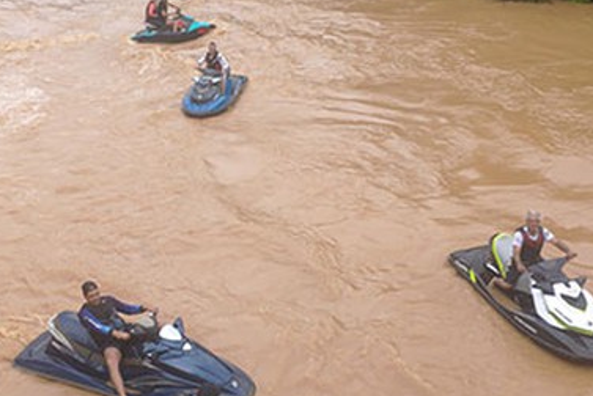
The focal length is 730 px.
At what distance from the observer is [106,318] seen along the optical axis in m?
7.24

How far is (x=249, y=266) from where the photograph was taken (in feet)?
32.6

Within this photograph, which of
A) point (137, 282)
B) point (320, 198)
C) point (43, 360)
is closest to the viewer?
point (43, 360)

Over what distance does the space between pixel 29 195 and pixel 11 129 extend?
2.65 m

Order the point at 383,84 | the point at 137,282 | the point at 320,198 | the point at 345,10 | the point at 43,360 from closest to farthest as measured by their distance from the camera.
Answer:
the point at 43,360 < the point at 137,282 < the point at 320,198 < the point at 383,84 < the point at 345,10

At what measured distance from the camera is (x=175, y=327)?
25.2 ft

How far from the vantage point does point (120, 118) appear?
13953mm

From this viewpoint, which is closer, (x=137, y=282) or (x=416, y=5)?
(x=137, y=282)

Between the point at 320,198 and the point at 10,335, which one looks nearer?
the point at 10,335

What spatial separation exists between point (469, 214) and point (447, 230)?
0.58 meters

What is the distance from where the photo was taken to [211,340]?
8.59m

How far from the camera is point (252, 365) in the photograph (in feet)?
26.9

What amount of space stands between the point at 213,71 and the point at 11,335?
23.7ft

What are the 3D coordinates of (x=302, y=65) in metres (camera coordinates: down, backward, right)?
(-2.92, -16.20, 0.13)

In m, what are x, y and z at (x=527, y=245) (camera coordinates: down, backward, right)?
(0.57, -8.75, 2.73)

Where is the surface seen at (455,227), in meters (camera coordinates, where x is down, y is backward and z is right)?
(0.43, -10.71, 2.30)

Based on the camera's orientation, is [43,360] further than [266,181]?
No

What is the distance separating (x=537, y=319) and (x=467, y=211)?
9.75 feet

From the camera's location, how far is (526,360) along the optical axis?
826cm

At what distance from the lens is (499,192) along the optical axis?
454 inches

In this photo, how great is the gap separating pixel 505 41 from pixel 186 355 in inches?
502

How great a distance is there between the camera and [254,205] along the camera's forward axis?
11.3 meters

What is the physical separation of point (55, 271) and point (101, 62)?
7924mm
